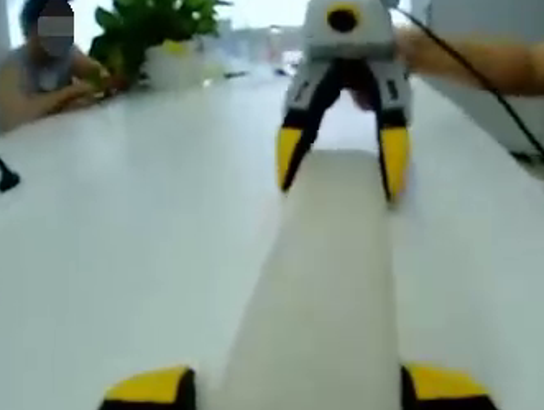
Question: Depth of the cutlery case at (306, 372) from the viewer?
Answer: 8.9 centimeters

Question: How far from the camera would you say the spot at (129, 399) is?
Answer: 8.3 centimeters

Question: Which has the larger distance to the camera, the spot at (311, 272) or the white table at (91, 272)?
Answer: the white table at (91, 272)

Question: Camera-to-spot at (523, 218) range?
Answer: 19.9 centimeters

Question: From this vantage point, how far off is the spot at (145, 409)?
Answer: 8.0 centimeters

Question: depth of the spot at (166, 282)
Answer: 18.1 centimeters

